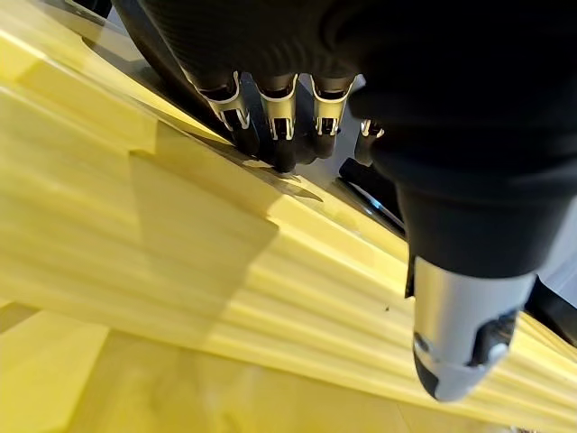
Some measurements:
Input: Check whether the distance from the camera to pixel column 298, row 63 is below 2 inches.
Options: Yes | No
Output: No
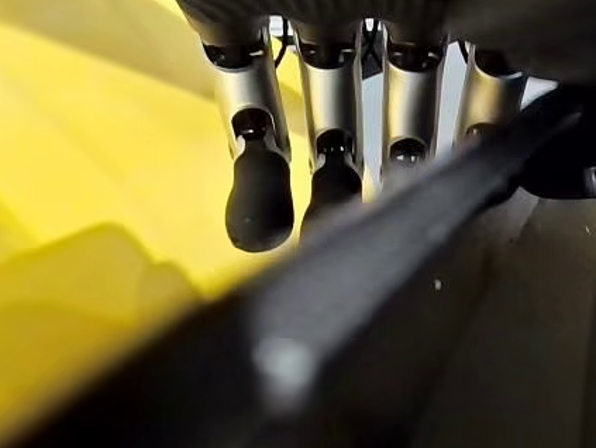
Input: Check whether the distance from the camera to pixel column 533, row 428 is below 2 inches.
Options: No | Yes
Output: Yes
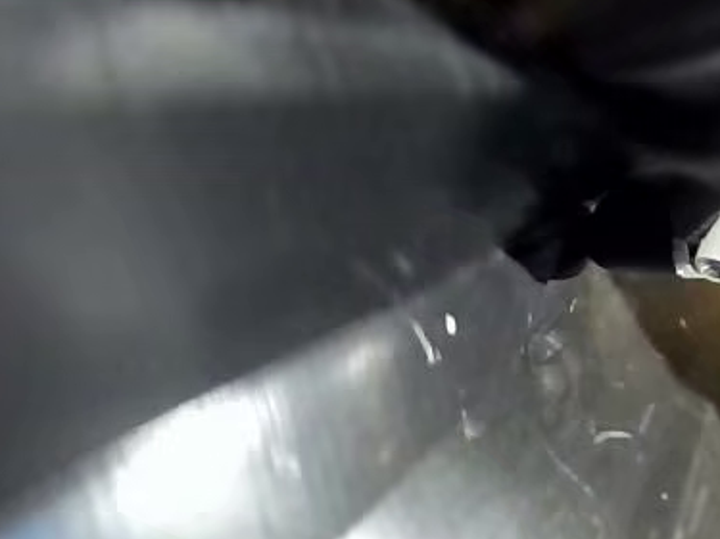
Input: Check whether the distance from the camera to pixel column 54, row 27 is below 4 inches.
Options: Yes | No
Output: Yes
